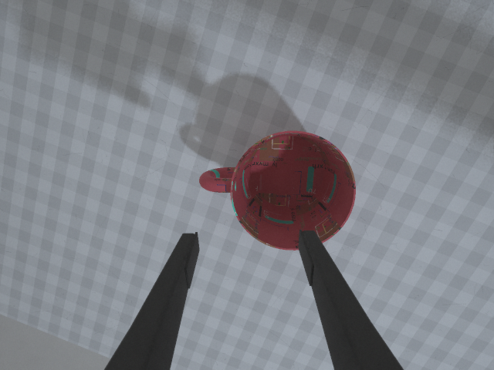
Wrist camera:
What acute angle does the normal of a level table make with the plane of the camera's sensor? about 75 deg
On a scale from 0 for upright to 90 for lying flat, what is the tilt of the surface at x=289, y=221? about 5 deg
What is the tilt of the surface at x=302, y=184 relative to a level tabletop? about 0 deg
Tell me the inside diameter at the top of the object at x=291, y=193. about 7.4cm
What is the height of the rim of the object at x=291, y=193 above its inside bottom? about 6.9cm
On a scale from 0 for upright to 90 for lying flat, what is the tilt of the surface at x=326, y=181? about 7 deg
